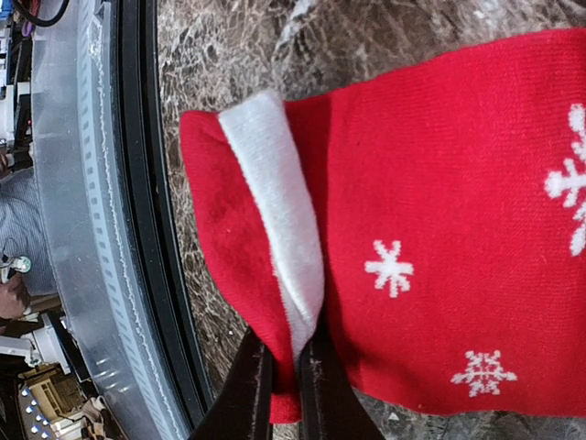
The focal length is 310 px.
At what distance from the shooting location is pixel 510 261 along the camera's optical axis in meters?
0.042

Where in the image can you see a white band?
[275, 211]

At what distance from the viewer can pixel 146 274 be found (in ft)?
0.551

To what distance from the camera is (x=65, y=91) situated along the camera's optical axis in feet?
0.720

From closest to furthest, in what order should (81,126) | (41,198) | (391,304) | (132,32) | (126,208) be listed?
(391,304)
(132,32)
(126,208)
(81,126)
(41,198)

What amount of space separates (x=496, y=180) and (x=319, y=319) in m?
0.050

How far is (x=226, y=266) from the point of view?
0.232ft

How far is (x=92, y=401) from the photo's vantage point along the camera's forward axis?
0.493 meters

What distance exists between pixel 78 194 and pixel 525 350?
289 mm

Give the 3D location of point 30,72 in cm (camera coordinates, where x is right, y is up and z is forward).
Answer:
(-48.9, 28.6, 42.2)

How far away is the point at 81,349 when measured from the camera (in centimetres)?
46.3

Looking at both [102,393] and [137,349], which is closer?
[137,349]

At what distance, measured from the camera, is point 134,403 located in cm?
28.4

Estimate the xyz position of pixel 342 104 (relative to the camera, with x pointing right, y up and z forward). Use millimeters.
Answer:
(12, 24, 61)

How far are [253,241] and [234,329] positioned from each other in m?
0.066

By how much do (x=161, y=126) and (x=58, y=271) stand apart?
451 millimetres

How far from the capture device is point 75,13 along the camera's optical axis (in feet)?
0.620

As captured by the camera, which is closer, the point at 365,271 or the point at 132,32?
the point at 365,271
